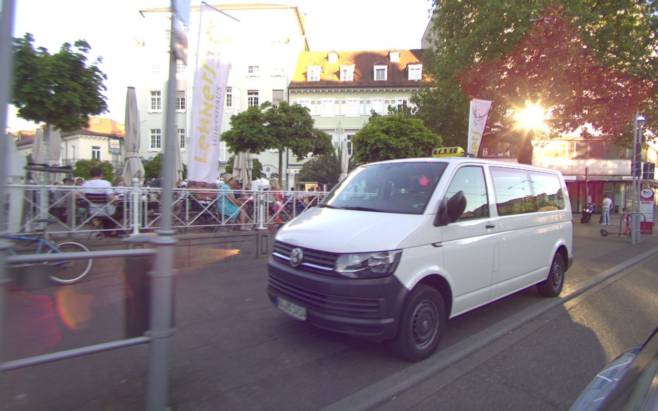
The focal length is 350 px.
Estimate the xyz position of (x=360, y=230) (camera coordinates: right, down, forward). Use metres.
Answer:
(0.29, 0.22, 3.20)

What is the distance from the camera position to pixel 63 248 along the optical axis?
210 inches

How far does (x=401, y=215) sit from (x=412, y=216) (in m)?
0.11

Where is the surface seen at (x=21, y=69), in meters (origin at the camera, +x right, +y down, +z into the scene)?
(-1.66, -0.71, 1.87)

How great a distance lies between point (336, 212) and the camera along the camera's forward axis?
373 centimetres

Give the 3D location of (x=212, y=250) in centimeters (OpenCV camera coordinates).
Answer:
(-228, 85, 689)

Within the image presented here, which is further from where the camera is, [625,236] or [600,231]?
[600,231]

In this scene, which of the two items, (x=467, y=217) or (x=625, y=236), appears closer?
(x=467, y=217)

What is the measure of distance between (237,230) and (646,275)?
26.7 feet

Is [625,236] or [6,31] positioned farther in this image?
[625,236]

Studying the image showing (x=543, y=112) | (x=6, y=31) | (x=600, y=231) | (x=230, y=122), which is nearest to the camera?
(x=6, y=31)

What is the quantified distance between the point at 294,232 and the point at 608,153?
41092mm

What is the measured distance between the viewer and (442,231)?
3.37 m

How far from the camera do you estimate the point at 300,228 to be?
12.0ft

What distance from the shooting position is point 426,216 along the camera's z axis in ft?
10.8

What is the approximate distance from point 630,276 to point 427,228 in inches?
246

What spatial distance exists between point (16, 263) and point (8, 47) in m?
4.33

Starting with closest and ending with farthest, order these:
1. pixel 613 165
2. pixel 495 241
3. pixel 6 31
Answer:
1. pixel 6 31
2. pixel 495 241
3. pixel 613 165

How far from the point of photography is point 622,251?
10061 mm

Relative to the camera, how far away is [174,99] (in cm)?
232

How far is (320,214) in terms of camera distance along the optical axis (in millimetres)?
3817

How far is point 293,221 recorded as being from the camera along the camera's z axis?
3.94 meters

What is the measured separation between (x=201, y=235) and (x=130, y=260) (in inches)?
50.1
